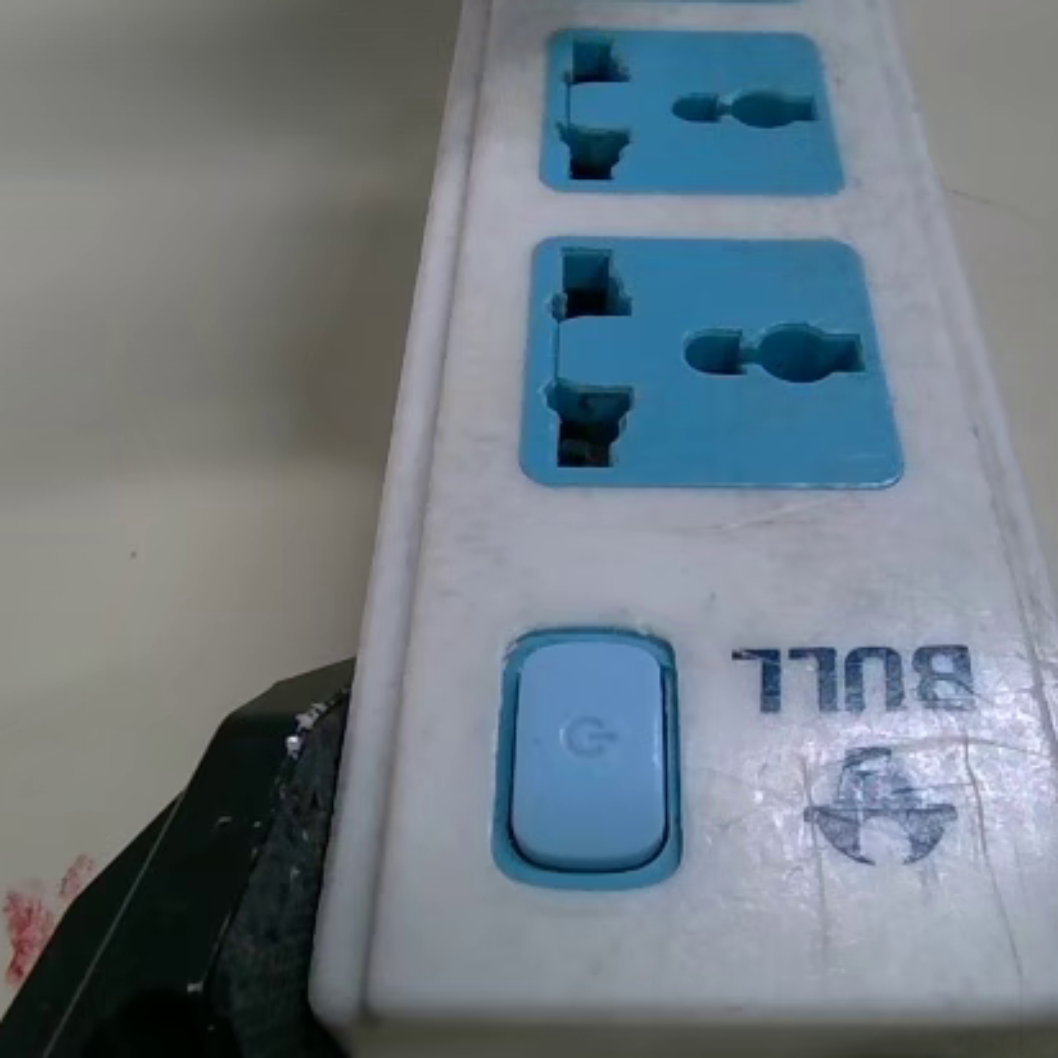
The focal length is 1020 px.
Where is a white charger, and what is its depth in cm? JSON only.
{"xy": [728, 810], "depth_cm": 7.0}
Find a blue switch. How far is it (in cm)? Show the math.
Pixel: (589, 722)
Opposite edges: (588, 633), (588, 887)
Size in pixels = 887 − 633 = 254 px
Physical size ≈ 1.9 cm
Depth = focal length × physical size ÷ size in pixels = 1020 × 1.9 ÷ 254 = 7.6 cm
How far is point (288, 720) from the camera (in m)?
0.073
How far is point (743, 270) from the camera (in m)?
0.099
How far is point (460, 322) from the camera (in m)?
0.096
